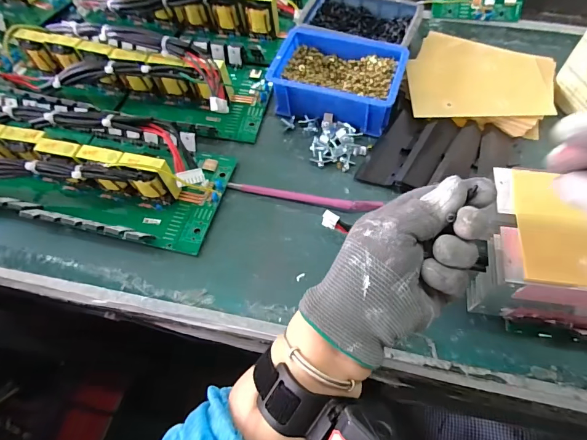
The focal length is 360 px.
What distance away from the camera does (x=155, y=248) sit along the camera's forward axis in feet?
1.262

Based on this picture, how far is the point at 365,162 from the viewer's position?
41.3cm

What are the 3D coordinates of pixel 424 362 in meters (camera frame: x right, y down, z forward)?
(0.113, 0.124, 0.303)

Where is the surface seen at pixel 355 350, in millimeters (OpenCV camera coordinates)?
(40, 83, 225)

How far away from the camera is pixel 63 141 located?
39.2 centimetres

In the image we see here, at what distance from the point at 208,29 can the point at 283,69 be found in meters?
0.176

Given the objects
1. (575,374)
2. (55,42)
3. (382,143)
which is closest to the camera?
(575,374)

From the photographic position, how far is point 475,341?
1.018ft

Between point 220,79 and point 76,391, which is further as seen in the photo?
point 76,391

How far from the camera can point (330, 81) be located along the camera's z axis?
17.63 inches

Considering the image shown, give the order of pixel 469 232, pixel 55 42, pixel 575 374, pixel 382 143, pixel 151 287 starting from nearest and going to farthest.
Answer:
pixel 469 232 < pixel 575 374 < pixel 151 287 < pixel 382 143 < pixel 55 42

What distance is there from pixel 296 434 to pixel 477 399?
172 millimetres

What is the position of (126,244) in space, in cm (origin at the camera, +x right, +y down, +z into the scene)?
(-17.4, 2.7, 39.6)

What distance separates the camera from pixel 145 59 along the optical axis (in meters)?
0.452

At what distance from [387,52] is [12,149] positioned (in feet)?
1.411

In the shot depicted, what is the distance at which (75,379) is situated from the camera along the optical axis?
723 millimetres

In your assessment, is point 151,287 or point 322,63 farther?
point 322,63

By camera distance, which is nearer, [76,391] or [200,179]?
[200,179]

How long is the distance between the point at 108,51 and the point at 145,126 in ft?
0.466

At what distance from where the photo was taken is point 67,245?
0.402 m

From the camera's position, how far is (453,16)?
52.7 cm

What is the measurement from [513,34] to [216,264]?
20.20 inches

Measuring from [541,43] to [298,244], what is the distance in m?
0.449
